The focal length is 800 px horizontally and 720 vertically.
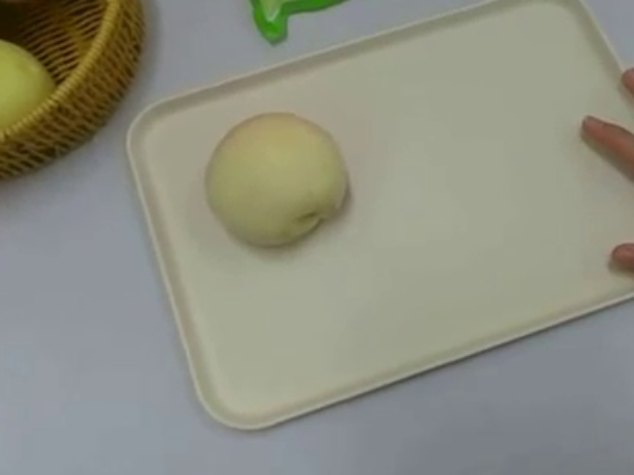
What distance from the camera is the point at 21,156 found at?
0.460 m

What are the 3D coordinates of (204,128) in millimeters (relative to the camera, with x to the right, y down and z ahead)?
(-67, -72, 479)

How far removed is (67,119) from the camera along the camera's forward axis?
1.480 ft

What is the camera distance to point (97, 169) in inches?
19.28

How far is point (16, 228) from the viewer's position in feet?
1.591

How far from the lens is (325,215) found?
0.449m

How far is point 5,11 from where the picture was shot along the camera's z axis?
19.55 inches

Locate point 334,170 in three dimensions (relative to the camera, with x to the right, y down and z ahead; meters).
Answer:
(0.010, -0.040, 0.435)

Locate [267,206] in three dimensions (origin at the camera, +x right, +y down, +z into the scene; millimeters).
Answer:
(-25, -18, 420)

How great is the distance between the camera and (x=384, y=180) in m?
0.466

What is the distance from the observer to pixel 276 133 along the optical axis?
1.391 feet

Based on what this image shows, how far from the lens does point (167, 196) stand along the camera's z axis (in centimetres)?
47.3
